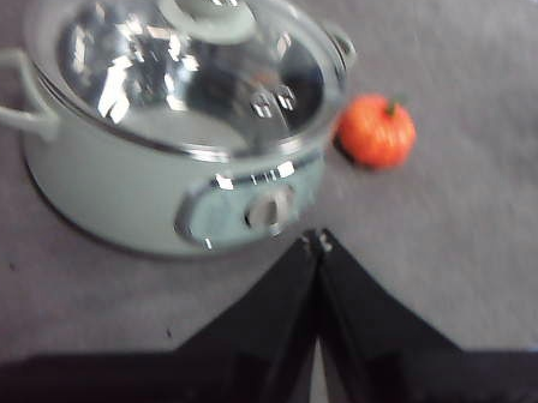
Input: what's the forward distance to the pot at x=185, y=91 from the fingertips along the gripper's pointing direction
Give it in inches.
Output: 15.6 inches
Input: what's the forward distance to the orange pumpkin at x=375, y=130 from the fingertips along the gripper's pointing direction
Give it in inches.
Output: 16.3 inches
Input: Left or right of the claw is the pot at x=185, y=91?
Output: left
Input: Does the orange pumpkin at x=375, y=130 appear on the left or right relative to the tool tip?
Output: right
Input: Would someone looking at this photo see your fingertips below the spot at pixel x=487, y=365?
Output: no
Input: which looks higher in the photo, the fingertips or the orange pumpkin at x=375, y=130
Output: the orange pumpkin at x=375, y=130
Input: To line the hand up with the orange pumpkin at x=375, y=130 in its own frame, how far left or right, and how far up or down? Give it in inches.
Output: right by 2.4 inches, then down by 4.6 inches
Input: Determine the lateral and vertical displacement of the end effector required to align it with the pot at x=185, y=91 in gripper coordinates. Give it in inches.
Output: left by 5.0 inches, then down by 2.8 inches
